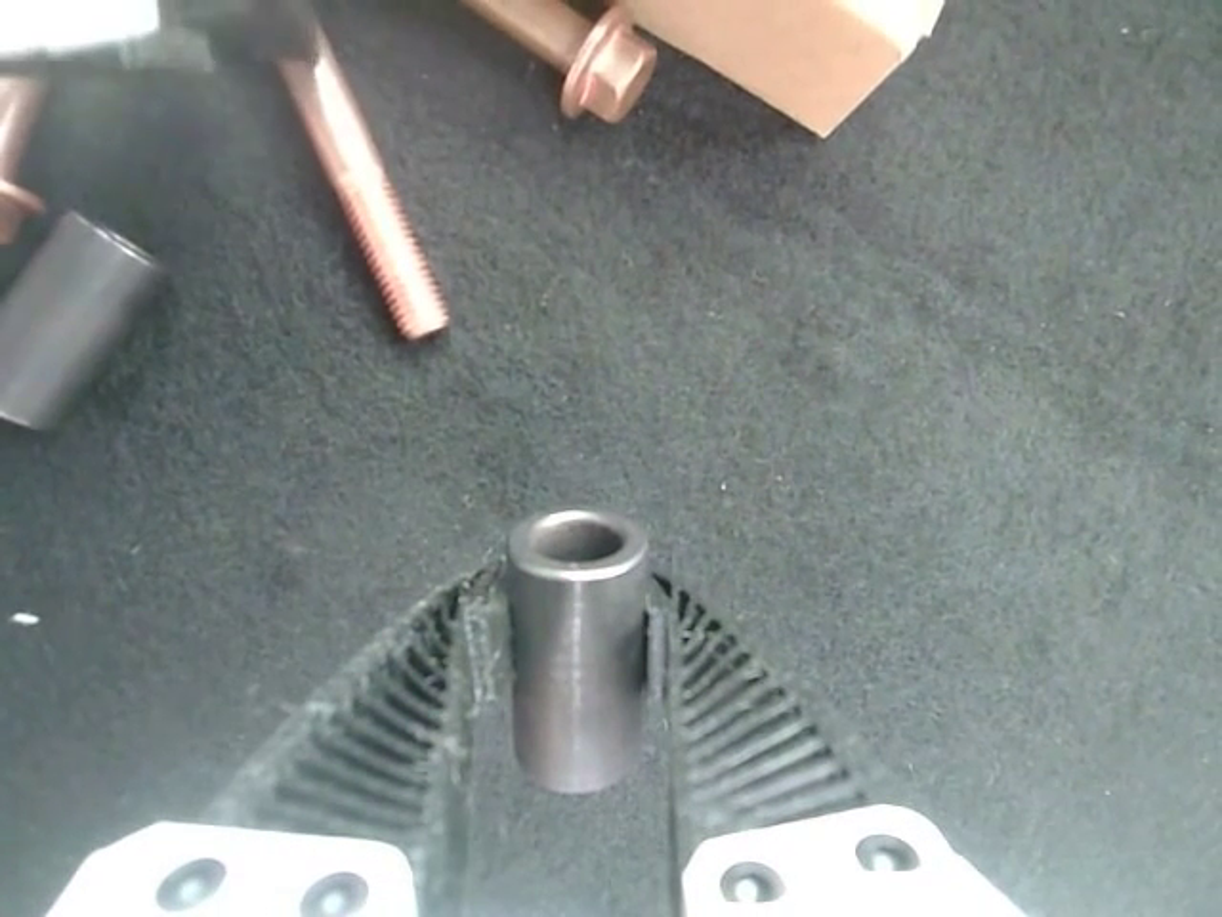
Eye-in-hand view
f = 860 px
- Compute the real length of the sleeve at (575, 671).
- 1.5 in
- What's the sleeve at (575, 671)'s width?
- 0.7 in
- How far is the sleeve at (575, 671) from where the picture was taken?
- 4.5 in
